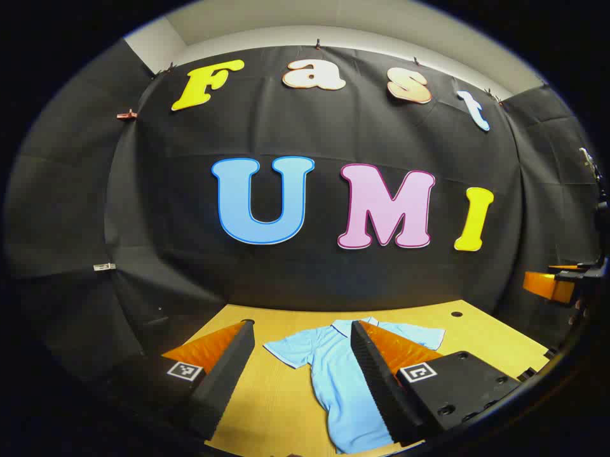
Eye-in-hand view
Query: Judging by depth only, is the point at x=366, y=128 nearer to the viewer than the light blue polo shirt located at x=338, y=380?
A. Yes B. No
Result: B.
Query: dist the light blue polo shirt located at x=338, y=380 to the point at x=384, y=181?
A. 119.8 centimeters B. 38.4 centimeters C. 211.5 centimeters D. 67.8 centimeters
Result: D.
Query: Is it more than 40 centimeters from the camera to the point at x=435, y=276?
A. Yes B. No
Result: A.
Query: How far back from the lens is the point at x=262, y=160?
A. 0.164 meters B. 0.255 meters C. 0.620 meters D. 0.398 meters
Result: C.
